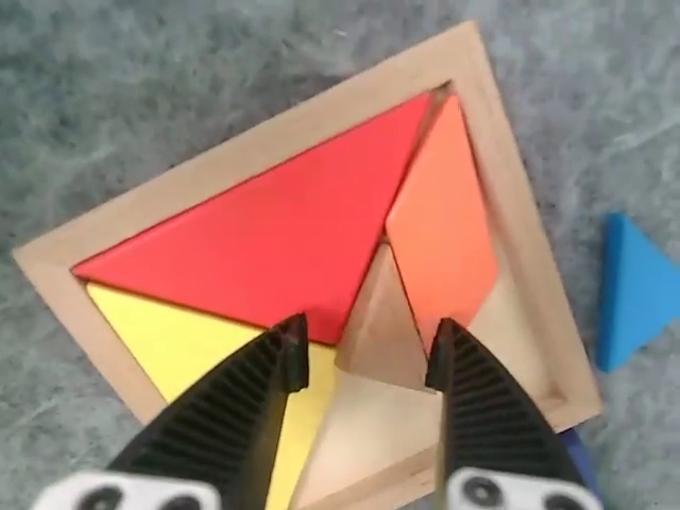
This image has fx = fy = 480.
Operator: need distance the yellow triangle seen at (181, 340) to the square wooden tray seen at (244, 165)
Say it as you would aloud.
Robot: Two inches.
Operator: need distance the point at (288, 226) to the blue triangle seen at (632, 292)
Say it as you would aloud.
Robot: Four inches.
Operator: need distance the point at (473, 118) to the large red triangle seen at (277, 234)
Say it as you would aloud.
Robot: Two inches.
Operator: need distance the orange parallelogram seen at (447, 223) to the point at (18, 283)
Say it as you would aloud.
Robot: Five inches.
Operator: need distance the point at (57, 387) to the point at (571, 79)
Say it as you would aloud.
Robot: Six inches.
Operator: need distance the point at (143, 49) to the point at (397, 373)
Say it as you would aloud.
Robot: Four inches.
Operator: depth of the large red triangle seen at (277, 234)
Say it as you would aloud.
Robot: Five inches.
